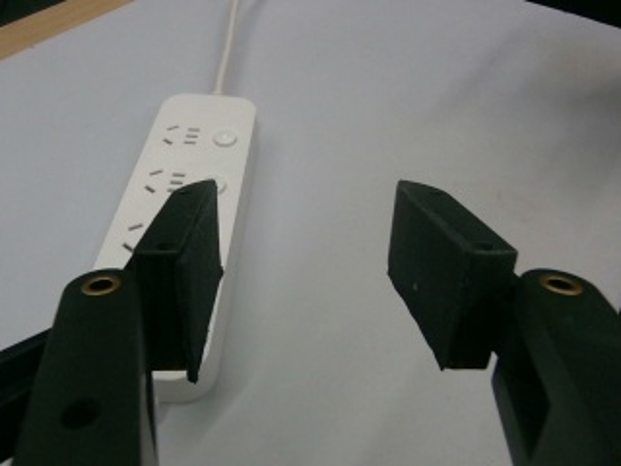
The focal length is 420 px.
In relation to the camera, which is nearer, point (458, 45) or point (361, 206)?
point (361, 206)

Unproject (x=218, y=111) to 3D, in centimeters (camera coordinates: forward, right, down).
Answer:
(29.1, -6.5, -8.5)

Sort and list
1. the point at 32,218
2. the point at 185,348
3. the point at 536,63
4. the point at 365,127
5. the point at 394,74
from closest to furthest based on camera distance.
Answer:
the point at 185,348, the point at 32,218, the point at 365,127, the point at 394,74, the point at 536,63

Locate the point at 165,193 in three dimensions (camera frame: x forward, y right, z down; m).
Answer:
(0.243, -0.086, -0.023)

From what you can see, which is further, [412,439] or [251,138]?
[251,138]

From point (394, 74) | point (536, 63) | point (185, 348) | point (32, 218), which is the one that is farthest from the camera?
point (536, 63)

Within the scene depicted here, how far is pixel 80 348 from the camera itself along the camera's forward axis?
5.9 centimetres

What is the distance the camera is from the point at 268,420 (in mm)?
203

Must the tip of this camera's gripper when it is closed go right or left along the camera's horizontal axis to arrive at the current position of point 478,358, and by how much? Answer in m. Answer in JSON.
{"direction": "right", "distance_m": 0.032}

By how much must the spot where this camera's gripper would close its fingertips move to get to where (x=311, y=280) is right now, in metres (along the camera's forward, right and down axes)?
(0.140, -0.001, 0.026)

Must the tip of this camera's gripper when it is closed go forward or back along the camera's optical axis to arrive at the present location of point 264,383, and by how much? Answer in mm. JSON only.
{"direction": "forward", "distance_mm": 101}

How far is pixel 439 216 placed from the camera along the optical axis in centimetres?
8.9

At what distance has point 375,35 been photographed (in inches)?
16.89

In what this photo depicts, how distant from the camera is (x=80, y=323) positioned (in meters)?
0.064

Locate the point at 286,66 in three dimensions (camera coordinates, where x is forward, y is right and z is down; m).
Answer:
(0.386, -0.023, -0.152)

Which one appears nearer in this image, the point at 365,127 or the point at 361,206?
the point at 361,206

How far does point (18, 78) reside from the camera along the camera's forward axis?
0.352 m

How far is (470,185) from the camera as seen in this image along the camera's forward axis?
30.9 cm

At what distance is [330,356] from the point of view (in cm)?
22.5

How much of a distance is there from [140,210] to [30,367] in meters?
0.176

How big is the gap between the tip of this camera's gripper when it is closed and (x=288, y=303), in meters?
0.136

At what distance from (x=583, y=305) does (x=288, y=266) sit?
0.636ft

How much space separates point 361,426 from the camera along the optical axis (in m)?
0.205

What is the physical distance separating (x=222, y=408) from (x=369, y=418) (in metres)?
0.072

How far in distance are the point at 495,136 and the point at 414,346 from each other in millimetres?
198

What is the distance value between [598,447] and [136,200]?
0.234 m

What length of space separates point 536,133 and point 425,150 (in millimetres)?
96
